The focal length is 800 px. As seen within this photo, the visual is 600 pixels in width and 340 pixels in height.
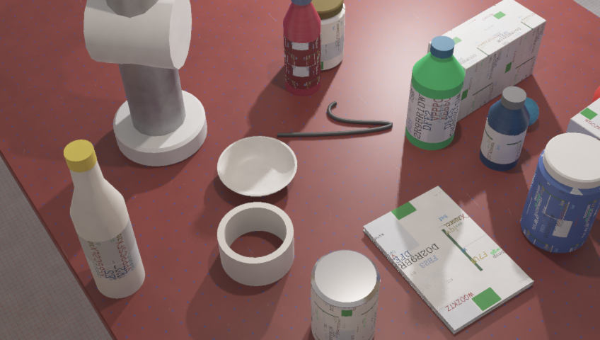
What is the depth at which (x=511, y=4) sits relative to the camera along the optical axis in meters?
1.17

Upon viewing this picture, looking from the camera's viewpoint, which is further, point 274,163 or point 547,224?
point 274,163

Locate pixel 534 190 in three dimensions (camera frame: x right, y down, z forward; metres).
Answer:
(0.281, 0.024, 0.957)

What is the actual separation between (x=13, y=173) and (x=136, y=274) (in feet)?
0.91

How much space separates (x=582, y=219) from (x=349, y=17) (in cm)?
54.6

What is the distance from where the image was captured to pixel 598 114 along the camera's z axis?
1041 millimetres

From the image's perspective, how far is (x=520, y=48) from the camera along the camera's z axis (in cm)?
114.1

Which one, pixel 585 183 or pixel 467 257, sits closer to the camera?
pixel 585 183

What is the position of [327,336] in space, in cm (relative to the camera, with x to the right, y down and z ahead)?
(3.0, 18.5, 88.5)

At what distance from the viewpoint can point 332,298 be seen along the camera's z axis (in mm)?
832

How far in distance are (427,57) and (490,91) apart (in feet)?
0.56

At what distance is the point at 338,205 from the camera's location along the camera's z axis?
41.54 inches

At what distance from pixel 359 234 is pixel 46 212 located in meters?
0.41

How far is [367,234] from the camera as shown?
102.2cm

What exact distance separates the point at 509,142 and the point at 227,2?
1.823 ft

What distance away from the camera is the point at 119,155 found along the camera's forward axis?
3.676 feet

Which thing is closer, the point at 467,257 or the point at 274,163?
the point at 467,257

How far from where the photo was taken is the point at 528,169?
1.09 metres

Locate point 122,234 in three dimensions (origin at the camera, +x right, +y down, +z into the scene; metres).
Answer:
(-0.198, 0.072, 0.892)

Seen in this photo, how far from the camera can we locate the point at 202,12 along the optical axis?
4.368 feet

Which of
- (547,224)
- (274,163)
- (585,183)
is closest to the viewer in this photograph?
(585,183)

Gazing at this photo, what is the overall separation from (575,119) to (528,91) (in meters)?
0.17

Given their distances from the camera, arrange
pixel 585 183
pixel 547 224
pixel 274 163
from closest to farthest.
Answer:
pixel 585 183 < pixel 547 224 < pixel 274 163
